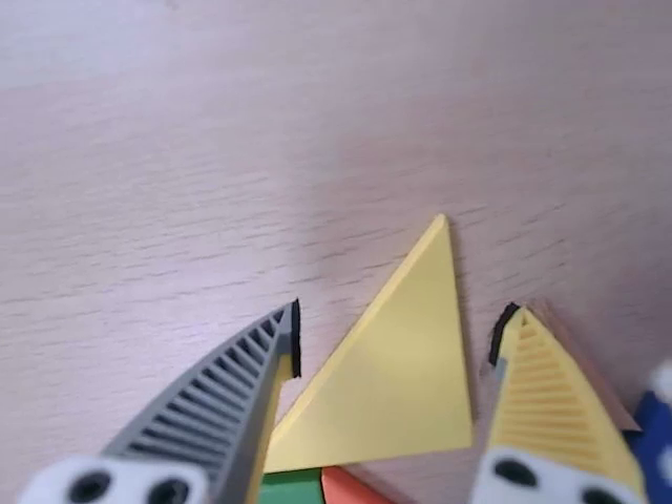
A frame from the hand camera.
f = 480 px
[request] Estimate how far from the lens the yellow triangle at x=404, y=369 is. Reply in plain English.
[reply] 0.131 meters, roughly.
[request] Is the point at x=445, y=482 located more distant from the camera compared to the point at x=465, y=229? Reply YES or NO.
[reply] YES
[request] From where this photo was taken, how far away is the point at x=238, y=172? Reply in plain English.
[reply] It's 0.121 meters away.
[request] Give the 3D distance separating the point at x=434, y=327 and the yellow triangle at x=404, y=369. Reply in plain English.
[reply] That's roughly 0.015 meters.
